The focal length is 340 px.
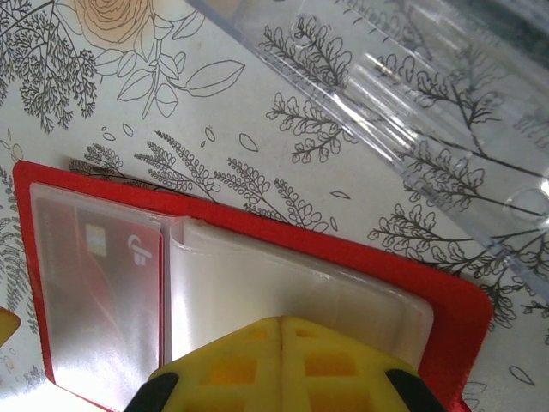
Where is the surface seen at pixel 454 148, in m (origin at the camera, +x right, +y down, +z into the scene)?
(0.038, -0.012, 0.071)

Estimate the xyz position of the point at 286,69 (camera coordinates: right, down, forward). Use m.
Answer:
(0.002, -0.034, 0.084)

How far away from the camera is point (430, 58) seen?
0.228 feet

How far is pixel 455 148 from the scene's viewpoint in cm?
7.1

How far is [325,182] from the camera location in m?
0.086

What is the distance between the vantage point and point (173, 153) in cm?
10.7

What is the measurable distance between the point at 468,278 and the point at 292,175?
0.049 metres

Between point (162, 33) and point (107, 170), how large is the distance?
5.4 centimetres

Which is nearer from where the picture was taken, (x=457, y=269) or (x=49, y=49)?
(x=457, y=269)

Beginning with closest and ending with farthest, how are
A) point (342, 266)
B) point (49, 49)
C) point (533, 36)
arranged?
1. point (533, 36)
2. point (342, 266)
3. point (49, 49)

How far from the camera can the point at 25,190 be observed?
12.9cm

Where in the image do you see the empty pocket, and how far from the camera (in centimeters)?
[283,283], 9.2 centimeters

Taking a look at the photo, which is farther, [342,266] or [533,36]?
[342,266]

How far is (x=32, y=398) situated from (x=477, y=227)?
10.20 inches

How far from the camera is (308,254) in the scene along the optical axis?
9.1 centimetres

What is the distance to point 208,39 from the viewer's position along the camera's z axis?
91mm

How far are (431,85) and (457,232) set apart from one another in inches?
1.29

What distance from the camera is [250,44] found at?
86mm
